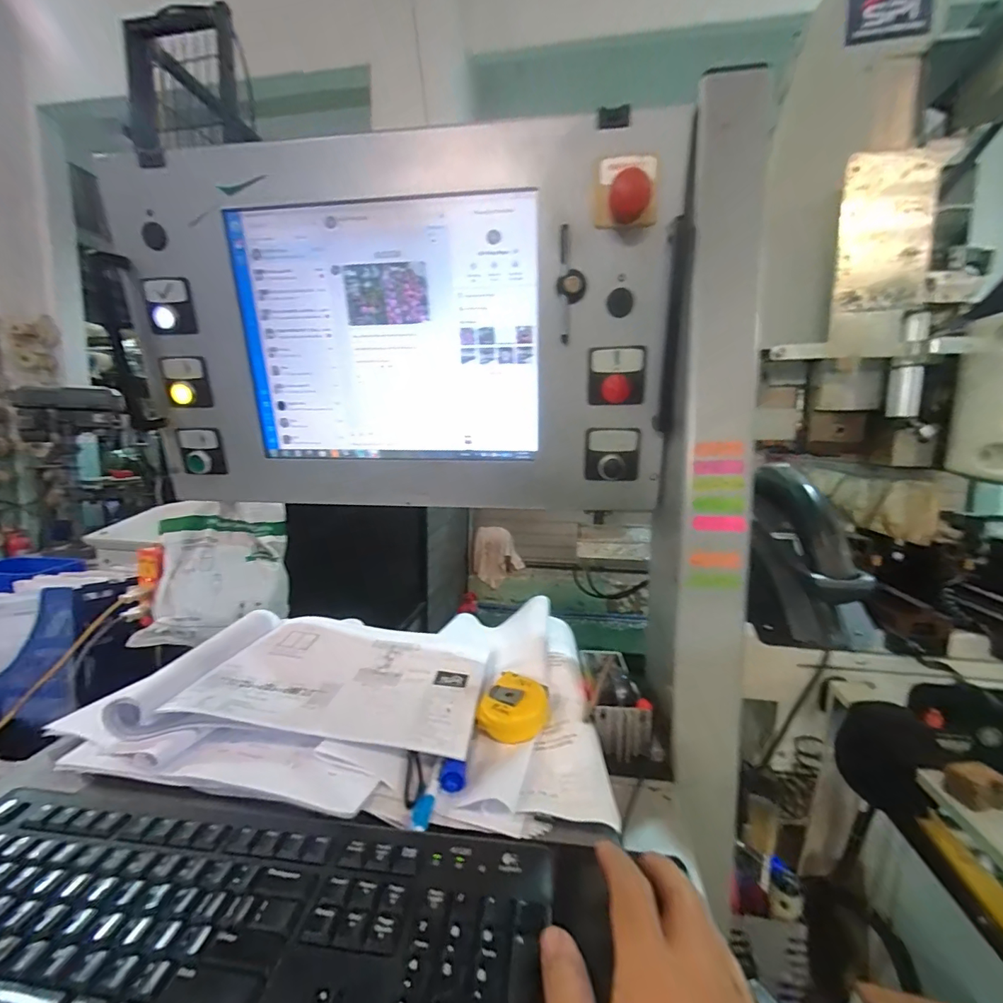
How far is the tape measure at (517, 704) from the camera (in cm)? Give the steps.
Endpoints: (476, 710), (550, 710)
Actual size ~ 7.5 cm
Apparent size = 550 - 476 = 74 px
Focal length ~ 460 px
Distance = focal length * actual size / apparent size = 460 * 7.5 / 74 = 46.6 cm
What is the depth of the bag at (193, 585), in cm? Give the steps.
Endpoints: (83, 540), (286, 540)
Actual size ~ 34.7 cm
Apparent size = 286 - 83 = 203 px
Distance = focal length * actual size / apparent size = 460 * 34.7 / 203 = 78.6 cm
